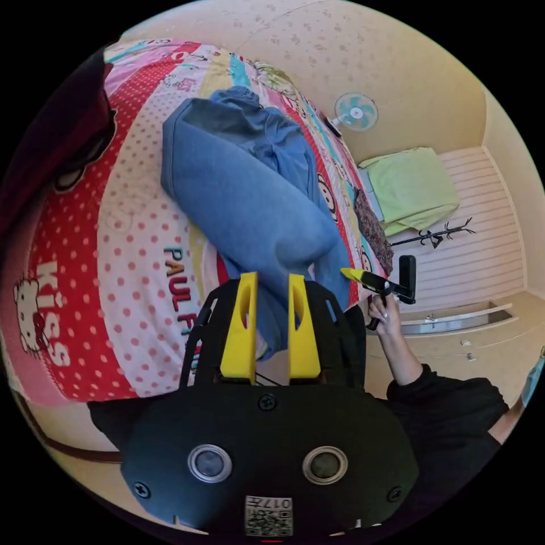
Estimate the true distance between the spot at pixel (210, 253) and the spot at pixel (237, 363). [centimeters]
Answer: 15.8 centimeters
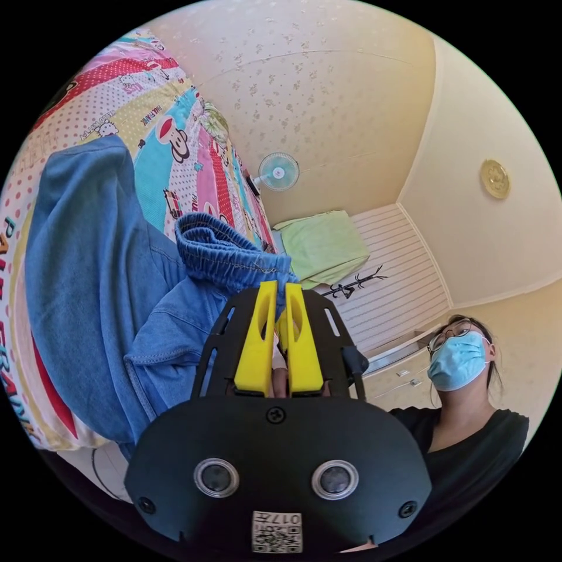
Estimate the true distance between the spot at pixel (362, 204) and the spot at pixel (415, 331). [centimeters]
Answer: 199.4 centimeters
